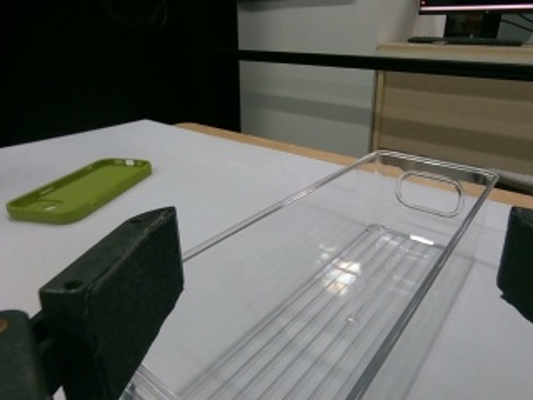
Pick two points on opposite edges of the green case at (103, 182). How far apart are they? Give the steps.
True span ≈ 15.2 cm
Edges: (22, 220), (149, 162)
Apparent span = √((149 - 22)² + (220 - 162)²) = 140 px
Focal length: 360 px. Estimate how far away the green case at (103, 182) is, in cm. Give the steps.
Depth = focal length · true span / apparent span = 360 · 15.2 / 140 = 39.1 cm
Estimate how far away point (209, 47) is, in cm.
156.6
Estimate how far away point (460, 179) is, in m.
0.279
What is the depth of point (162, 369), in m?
0.191
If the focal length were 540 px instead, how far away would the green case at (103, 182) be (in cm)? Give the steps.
Depth = focal length · true span / apparent span = 540 · 15.2 / 140 = 58.6 cm
